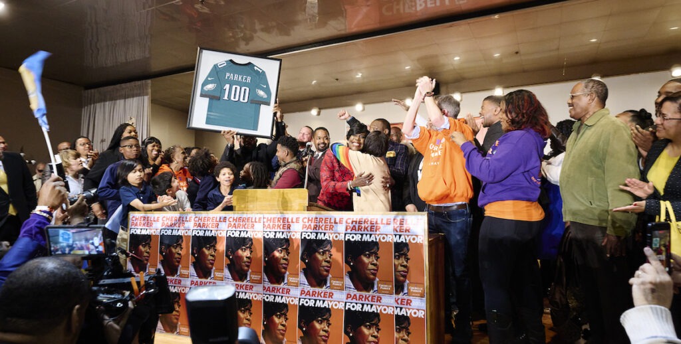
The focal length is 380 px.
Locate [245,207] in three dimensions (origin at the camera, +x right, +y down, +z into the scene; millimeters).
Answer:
(-755, 282, 3037)

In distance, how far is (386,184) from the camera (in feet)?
10.7

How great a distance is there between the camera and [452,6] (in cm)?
555

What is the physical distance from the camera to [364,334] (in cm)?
233

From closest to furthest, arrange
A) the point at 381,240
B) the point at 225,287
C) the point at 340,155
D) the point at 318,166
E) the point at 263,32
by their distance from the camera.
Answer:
the point at 225,287, the point at 381,240, the point at 340,155, the point at 318,166, the point at 263,32

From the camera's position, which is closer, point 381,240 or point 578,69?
point 381,240

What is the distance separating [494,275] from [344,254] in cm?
91

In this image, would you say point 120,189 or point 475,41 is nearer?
point 120,189

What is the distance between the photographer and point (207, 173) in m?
4.74

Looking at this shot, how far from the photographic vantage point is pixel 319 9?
5.64 meters

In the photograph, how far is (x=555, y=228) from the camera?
9.79ft

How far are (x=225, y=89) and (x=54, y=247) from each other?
5.30ft

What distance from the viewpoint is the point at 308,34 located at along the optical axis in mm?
6531

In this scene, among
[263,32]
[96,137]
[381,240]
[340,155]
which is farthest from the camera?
[96,137]

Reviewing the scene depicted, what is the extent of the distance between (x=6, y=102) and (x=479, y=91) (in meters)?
10.4

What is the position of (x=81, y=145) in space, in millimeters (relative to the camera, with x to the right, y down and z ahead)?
(-3652, -380, 5410)

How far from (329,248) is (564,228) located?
6.09ft

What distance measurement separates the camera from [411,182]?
11.8 feet

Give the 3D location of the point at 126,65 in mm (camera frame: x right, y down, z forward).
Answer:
(-4555, -2267, 8148)

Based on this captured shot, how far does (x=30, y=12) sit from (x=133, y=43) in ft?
4.80

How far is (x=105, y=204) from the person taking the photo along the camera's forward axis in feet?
12.8

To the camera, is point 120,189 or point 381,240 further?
point 120,189

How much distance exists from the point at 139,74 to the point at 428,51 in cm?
648
